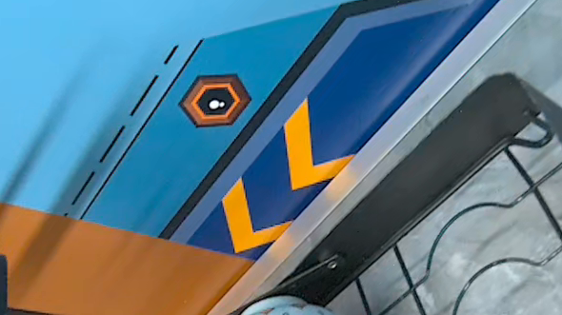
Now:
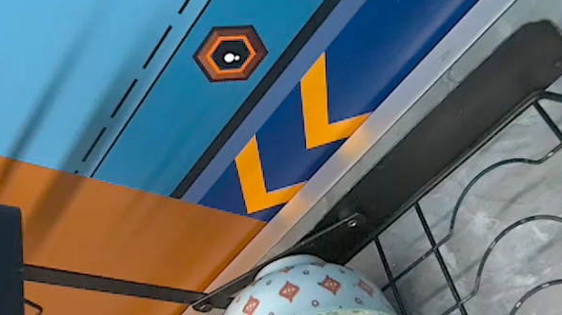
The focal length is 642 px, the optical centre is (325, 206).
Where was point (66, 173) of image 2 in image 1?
[56, 216]
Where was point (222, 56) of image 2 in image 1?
[207, 103]
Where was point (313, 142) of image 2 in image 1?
[298, 183]
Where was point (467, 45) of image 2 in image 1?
[444, 91]
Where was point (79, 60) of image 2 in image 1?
[68, 108]
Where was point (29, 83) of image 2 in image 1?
[19, 131]
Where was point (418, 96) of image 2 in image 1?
[398, 139]
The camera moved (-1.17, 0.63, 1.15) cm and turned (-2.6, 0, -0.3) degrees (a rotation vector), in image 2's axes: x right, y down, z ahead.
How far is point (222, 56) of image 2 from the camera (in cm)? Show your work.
In image 1: (207, 103)
Lens distortion: small, but non-square pixels can throw off triangulation
Depth: about 41.5 cm
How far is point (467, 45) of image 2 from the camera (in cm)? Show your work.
In image 1: (444, 91)
Lens distortion: small, but non-square pixels can throw off triangulation
Depth: about 42.7 cm
